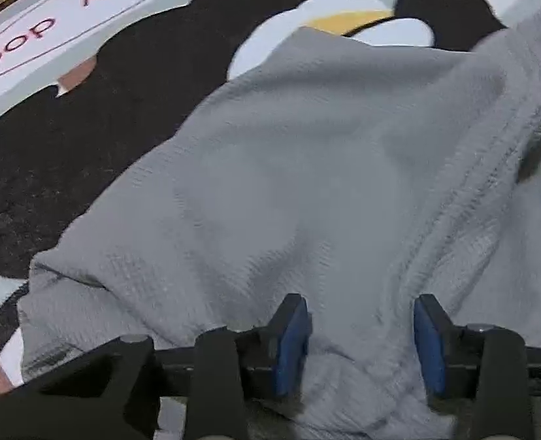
> Depth-wise, which is further back, the surface at (234, 434) or the surface at (20, 256)?
Probably the surface at (20, 256).
> Is the surface at (189, 91) more than 0.2 m from where the picture was taken? (yes/no)
yes
> What is the direct line distance between the surface at (48, 169) and the surface at (63, 110)?
approx 0.052 m
> i need the depth for the surface at (63, 110)
0.312 m or so.
